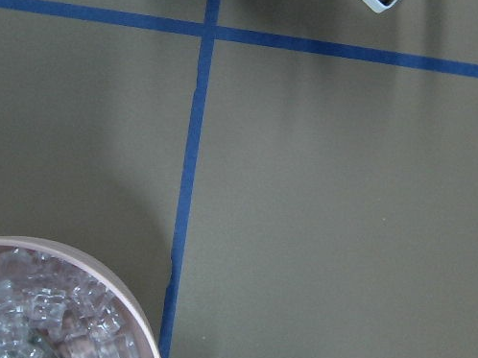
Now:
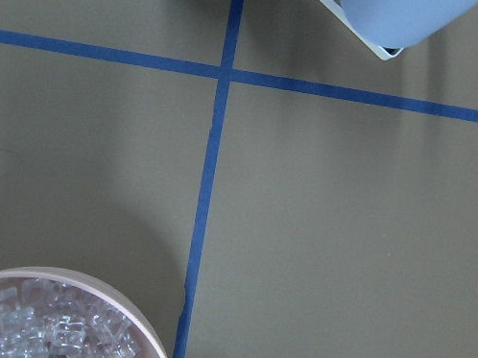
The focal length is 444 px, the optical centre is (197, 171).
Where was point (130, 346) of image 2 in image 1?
[114, 319]
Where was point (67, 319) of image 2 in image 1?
[47, 291]
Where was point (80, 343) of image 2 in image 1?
[60, 316]
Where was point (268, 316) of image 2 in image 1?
[259, 286]
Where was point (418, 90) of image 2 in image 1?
[415, 44]
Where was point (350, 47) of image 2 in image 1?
[341, 0]
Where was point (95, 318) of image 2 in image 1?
[76, 290]
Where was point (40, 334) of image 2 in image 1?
[19, 308]
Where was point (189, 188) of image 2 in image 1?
[173, 154]
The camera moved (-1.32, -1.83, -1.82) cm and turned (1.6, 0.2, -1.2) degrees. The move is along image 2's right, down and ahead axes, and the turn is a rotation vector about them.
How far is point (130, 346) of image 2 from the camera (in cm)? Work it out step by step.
Same point in image 1: (114, 319)
Lens distortion: small
Corrected for the turn = (114, 319) rotated by (-1.6, -0.2, 1.2) degrees = (108, 331)
Shift in x = 108 - 130 = -22 px
Pixels from centre = 108 - 197 = -89 px
Depth = (focal length * move right - pixels from centre * move ahead) / shift = (444 * (-1.32) - (-89) * (-1.82)) / (-22) = (-586.08 - 161.98) / (-22) = -748.06 / (-22) = 34.0 cm
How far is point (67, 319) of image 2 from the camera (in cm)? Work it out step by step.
Same point in image 1: (47, 291)
Lens distortion: small
Corrected for the turn = (47, 291) rotated by (-1.6, -0.2, 1.2) degrees = (41, 301)
Shift in x = 41 - 67 = -26 px
Pixels from centre = 41 - 197 = -156 px
Depth = (focal length * move right - pixels from centre * move ahead) / shift = (444 * (-1.32) - (-156) * (-1.82)) / (-26) = (-586.08 - 283.92) / (-26) = -870 / (-26) = 33.5 cm
